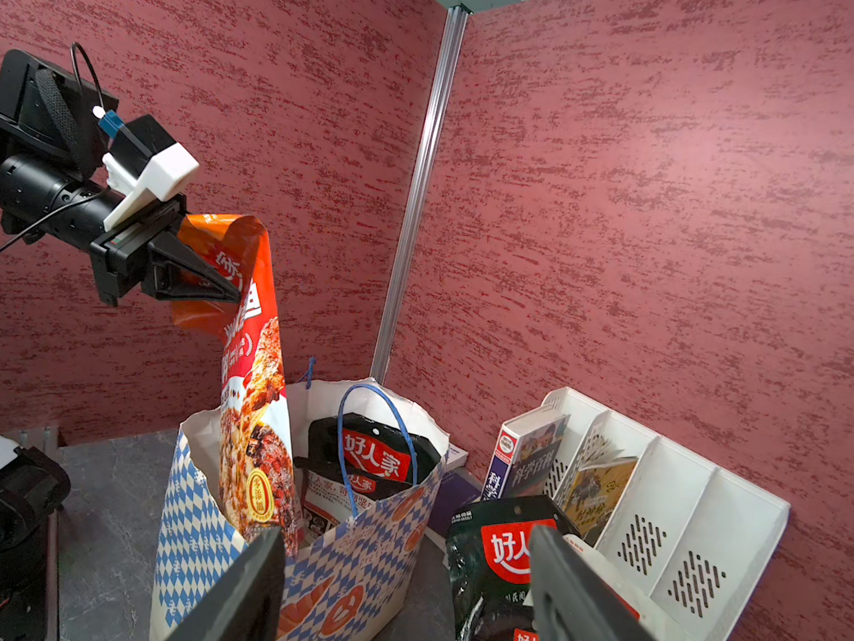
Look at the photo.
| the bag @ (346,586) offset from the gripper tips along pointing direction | 156mm |
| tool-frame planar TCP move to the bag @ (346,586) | left: 53mm, then down: 264mm |
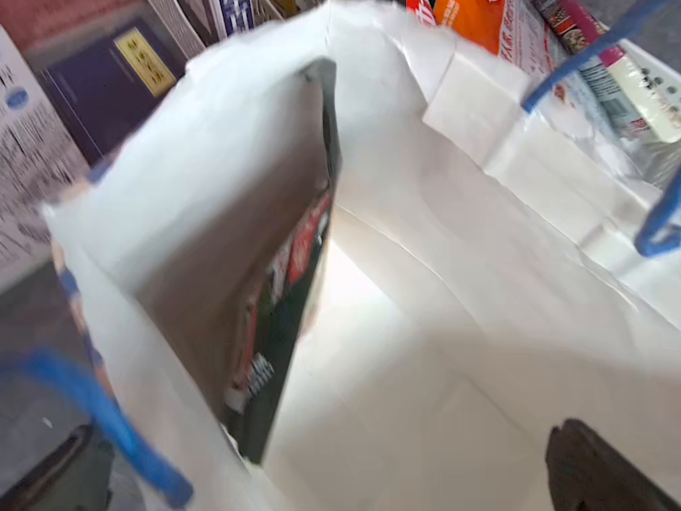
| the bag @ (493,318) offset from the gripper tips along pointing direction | 191mm |
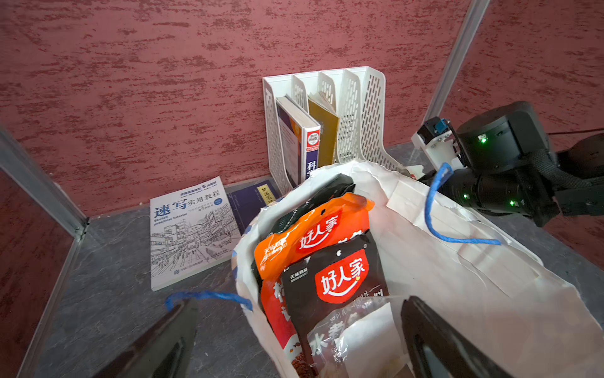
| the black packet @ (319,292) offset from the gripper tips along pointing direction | 129mm |
